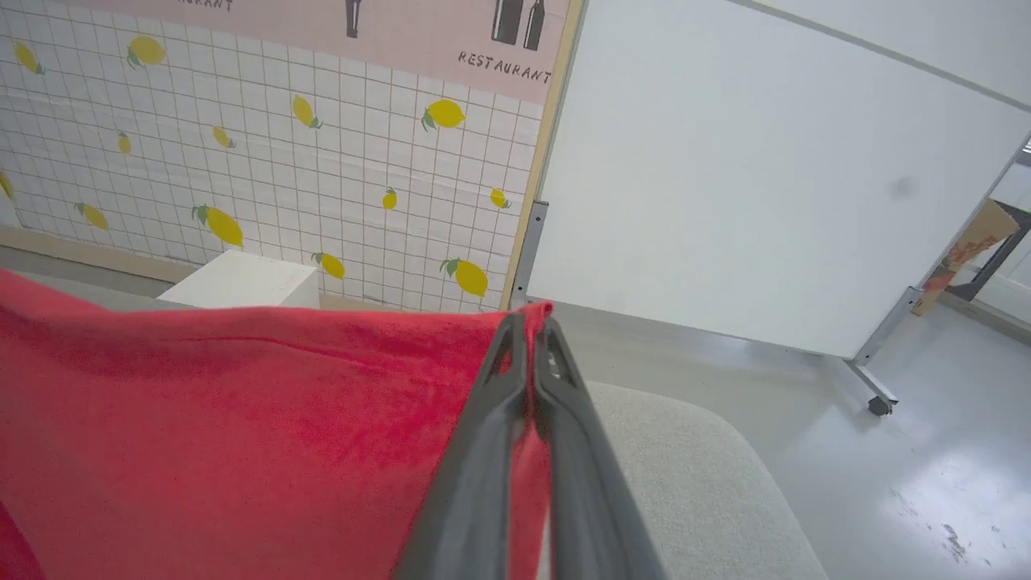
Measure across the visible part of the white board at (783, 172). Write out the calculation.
True size ≈ 83.2 cm
Opposite edges: (750, 338), (812, 30)
Size in the image = √((812 - 750)² + (338 - 30)²) = 314 px
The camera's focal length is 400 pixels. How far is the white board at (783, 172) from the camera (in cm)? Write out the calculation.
Distance from the camera = focal length · true size / size in the image = 400 · 83.2 / 314 = 106.0 cm
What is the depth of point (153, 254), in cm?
97.6
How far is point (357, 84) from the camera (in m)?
0.760
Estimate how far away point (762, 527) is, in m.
0.375
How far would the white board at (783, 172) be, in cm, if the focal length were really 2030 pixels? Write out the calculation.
Distance from the camera = focal length · true size / size in the image = 2030 · 83.2 / 314 = 537.9 cm
